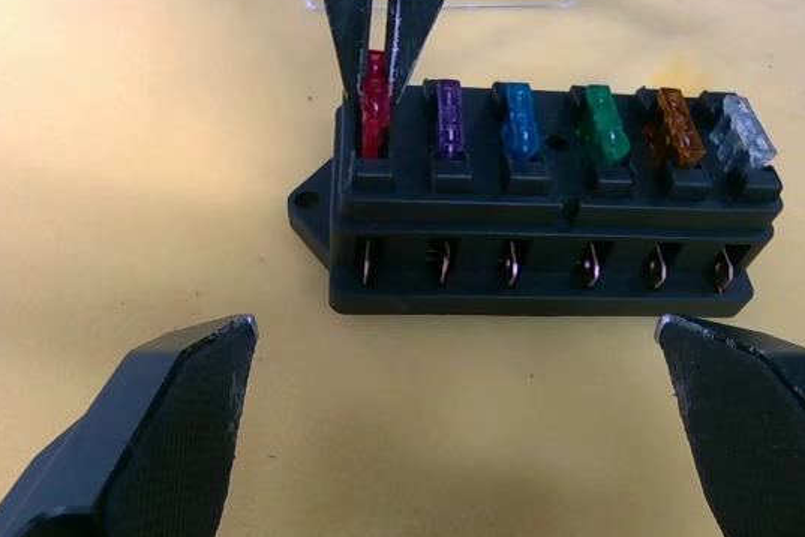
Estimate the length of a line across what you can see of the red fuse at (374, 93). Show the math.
True size ≈ 2.2 cm
Edges: (374, 50), (374, 156)
Size in pixels = 156 − 50 = 106 px
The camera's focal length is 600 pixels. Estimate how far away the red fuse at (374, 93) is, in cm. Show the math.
Distance from the camera = focal length × true size / size in pixels = 600 × 2.2 / 106 = 12.5 cm
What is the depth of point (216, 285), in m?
0.143
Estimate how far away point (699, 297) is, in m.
0.145
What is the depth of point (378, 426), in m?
0.124
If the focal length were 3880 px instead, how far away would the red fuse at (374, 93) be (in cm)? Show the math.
Distance from the camera = focal length × true size / size in pixels = 3880 × 2.2 / 106 = 80.5 cm
